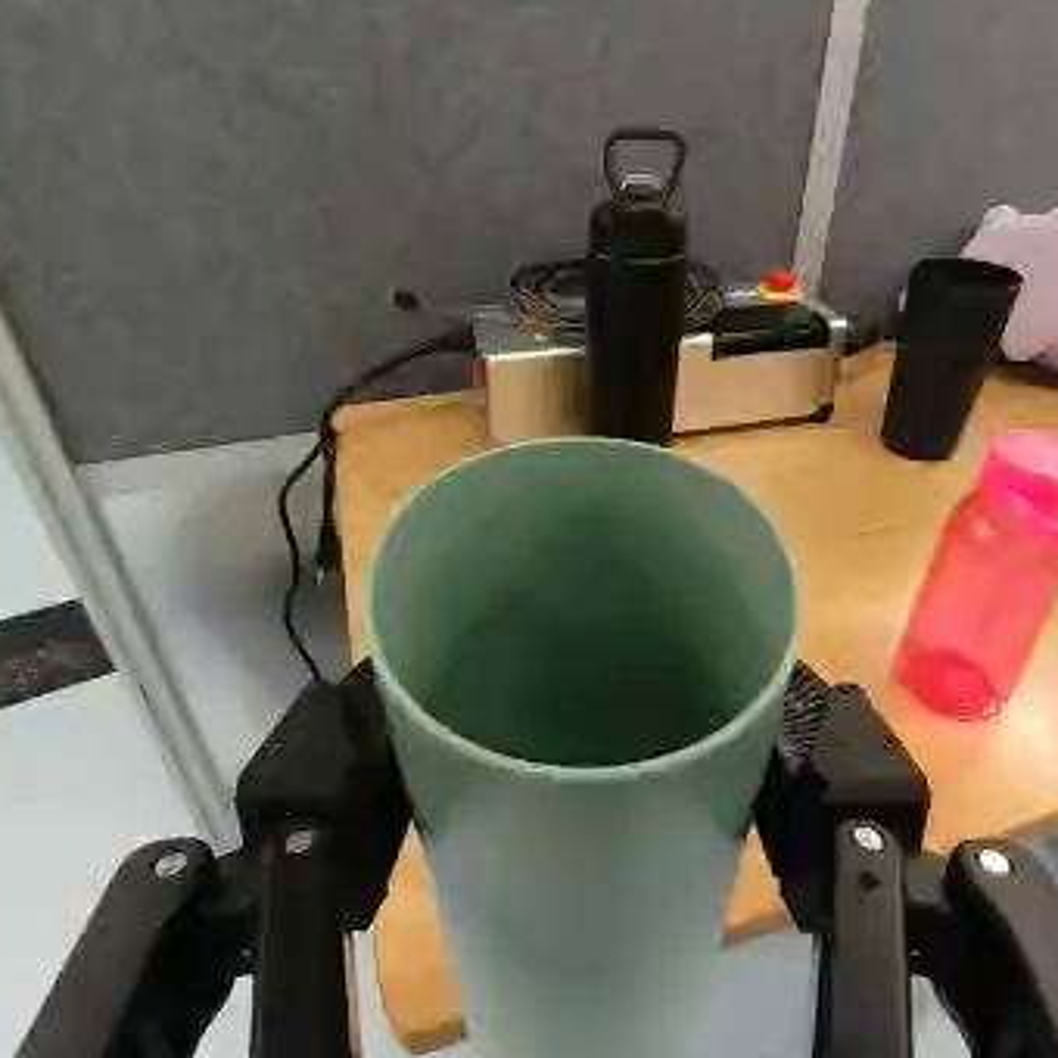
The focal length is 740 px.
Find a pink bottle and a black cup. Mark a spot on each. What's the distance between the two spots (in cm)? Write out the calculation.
Pink bottle: at (1003, 589), depth ≈ 39.4 cm
Black cup: at (950, 353), depth ≈ 63.2 cm
Gap in the image plane ≈ 19.9 cm
Depth gap = 63.2 − 39.4 = 23.8 cm
Distance = √(gap in the image plane² + depth gap²) = √(19.9² + 23.8²) = 31.0 cm
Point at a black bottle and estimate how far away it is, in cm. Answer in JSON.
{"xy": [639, 315], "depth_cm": 53.8}
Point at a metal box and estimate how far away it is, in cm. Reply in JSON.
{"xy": [754, 371], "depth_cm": 70.4}
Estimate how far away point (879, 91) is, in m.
0.812
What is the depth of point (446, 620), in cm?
16.1
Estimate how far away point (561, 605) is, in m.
0.175
